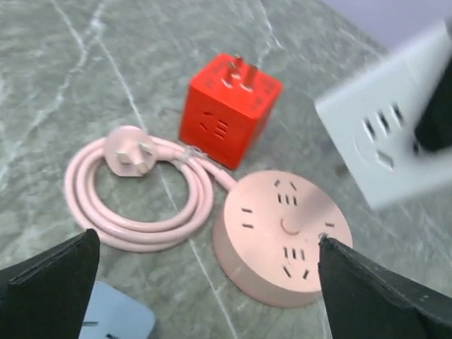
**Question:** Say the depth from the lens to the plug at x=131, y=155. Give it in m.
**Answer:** approximately 0.273 meters

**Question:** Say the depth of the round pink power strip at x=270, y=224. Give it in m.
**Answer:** approximately 0.269 meters

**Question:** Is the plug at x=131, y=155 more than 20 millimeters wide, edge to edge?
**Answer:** yes

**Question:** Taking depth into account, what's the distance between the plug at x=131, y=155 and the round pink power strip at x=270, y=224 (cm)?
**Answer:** approximately 11.0 centimeters

